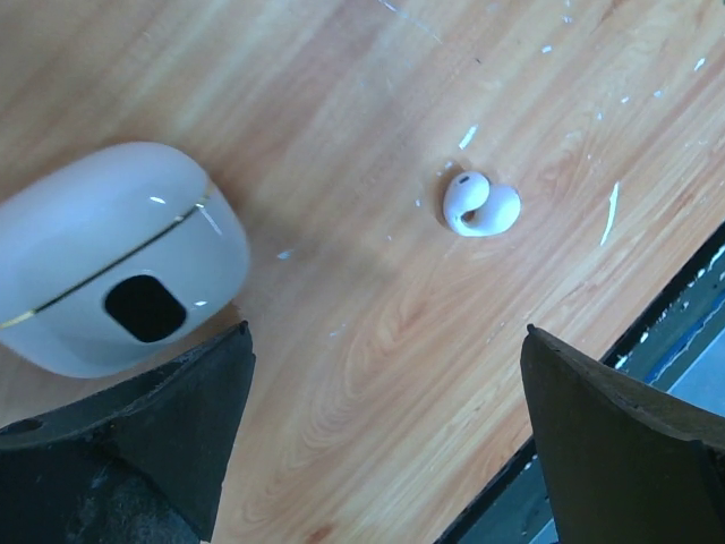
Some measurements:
<question>Tell me how much farther the gripper must advance to line up with the earbud.</question>
<answer>The remaining forward travel before the fingers are even with the earbud is 0.045 meters.</answer>
<question>Is the gripper to the left of the earbud in the image?</question>
<answer>Yes</answer>
